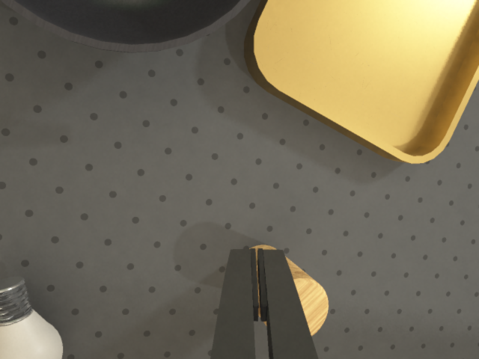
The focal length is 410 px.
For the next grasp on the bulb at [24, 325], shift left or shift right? Left.
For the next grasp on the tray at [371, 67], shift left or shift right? Right.
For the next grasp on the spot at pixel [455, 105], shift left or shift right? Right.
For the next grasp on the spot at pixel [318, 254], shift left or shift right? Right.
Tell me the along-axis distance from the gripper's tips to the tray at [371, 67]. That'd be 13.6 cm.
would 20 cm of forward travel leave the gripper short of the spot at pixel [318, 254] No
